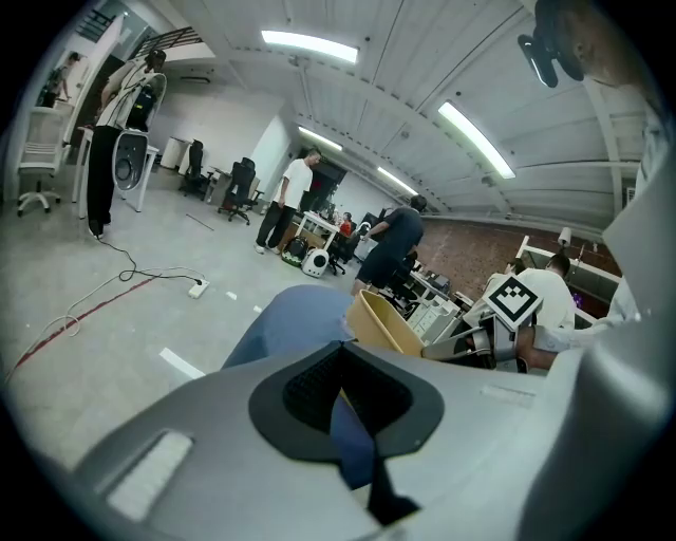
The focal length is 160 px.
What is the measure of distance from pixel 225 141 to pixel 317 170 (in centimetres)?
296.2

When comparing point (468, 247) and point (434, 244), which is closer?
point (468, 247)

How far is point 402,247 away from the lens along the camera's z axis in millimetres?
1720

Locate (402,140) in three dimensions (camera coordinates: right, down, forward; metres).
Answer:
(1.198, -2.382, 2.405)

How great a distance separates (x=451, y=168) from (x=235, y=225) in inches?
157.46

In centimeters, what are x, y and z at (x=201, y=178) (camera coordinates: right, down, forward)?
(-265.5, -172.9, 228.3)

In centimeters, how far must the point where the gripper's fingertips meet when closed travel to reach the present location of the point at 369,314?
10.8

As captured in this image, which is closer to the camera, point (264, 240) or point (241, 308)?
point (241, 308)

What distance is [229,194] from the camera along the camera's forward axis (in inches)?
90.80

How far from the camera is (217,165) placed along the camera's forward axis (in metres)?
2.562

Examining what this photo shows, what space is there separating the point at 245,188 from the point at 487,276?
14.344ft

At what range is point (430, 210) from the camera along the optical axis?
4.458 metres

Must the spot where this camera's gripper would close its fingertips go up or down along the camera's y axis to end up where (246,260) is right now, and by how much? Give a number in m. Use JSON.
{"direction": "up", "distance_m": 0.133}

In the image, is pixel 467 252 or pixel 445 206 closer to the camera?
pixel 467 252

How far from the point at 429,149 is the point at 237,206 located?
364.2cm

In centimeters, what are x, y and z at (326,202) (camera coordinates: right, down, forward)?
(-23.3, -128.4, 301.7)

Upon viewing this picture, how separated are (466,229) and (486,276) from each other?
4.468ft

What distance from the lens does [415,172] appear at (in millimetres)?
3294

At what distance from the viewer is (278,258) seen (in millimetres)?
2199

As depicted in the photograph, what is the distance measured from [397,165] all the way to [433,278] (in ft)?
9.354

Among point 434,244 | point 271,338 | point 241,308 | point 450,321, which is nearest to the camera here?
point 271,338

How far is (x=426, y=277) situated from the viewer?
11.654ft

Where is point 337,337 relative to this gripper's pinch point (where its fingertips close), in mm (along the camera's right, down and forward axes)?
(-11, 105, 232)

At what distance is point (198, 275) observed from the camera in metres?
1.050

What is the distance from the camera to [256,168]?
122.15 inches

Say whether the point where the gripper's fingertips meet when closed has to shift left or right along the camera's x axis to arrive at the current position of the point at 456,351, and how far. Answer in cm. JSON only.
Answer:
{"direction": "right", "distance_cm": 15.9}

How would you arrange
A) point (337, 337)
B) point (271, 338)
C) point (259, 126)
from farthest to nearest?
point (259, 126) > point (337, 337) > point (271, 338)
